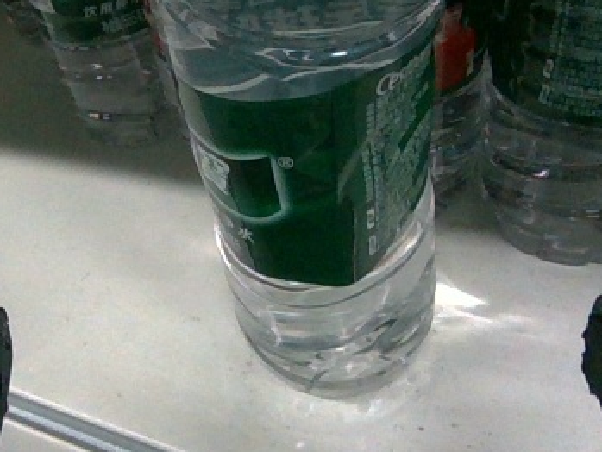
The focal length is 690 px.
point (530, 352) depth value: 0.225 metres
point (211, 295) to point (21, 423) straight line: 0.077 metres
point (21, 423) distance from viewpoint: 0.230 metres
